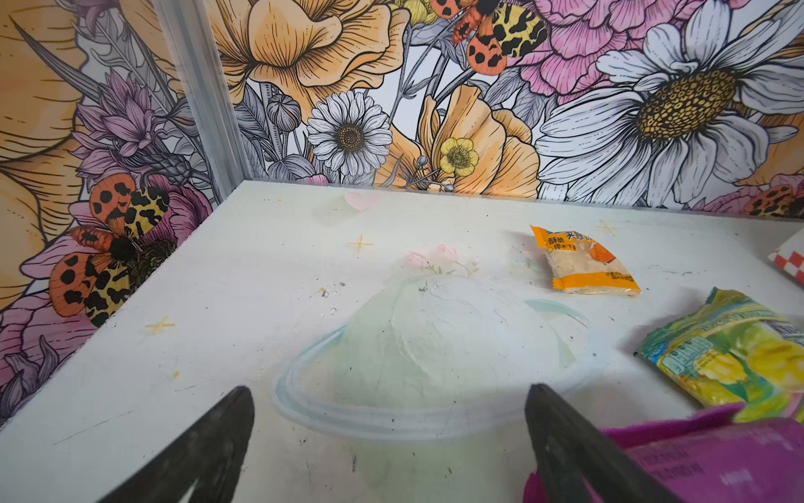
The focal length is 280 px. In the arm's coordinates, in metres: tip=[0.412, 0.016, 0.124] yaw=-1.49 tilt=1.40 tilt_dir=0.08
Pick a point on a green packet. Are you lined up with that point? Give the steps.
Green packet: at (724, 367)
Going straight down, the gripper lands: below the picture
Gap right in the picture ≈ 0.242 m
Gap up in the picture ≈ 0.065 m
Picture right, in the arm's axes = (cos(yaw), sin(yaw)) = (cos(-1.49), sin(-1.49)) = (0.081, -0.997)
Picture up, in the arm's axes = (-sin(yaw), cos(yaw)) = (0.997, 0.081)
Move = gap right · picture right + gap up · picture up = 0.242 · (0.081, -0.997) + 0.065 · (0.997, 0.081) = (0.084, -0.236) m
Target = tip + move = (0.412, 0.016) + (0.084, -0.236) = (0.496, -0.220) m
Length of the move = √(0.084² + (-0.236)²) = 0.251 m
Lined up (within 0.02 m)? 0.251 ≥ 0.02, so no
